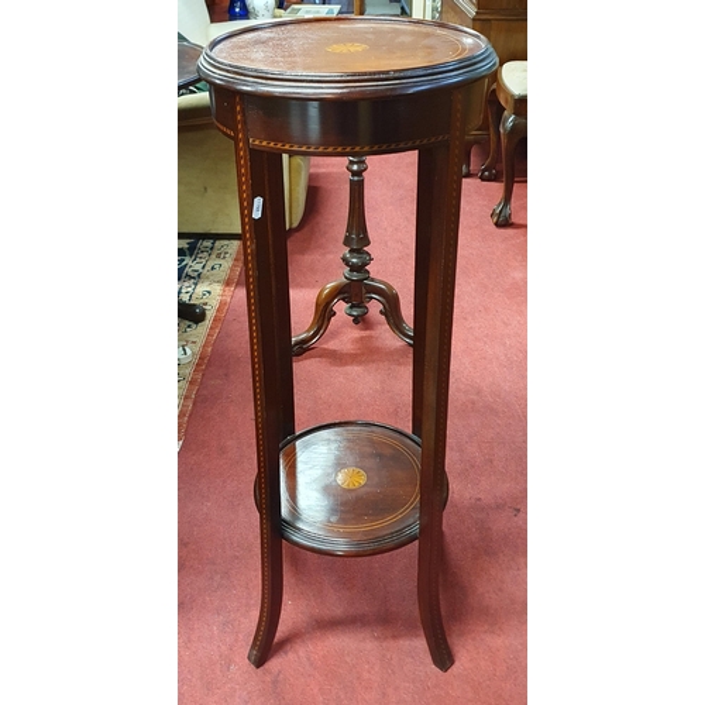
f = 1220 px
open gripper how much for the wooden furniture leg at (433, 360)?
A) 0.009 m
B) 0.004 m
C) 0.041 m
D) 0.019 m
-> C
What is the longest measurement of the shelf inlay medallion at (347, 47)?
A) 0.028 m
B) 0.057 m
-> B
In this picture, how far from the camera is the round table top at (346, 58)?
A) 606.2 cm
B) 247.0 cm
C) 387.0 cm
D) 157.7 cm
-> D
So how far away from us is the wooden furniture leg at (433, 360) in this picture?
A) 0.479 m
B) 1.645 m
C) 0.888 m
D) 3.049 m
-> B
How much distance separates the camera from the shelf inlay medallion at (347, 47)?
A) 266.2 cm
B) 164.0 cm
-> B
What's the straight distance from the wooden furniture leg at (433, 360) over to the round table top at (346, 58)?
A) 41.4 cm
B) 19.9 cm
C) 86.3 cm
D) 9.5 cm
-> A
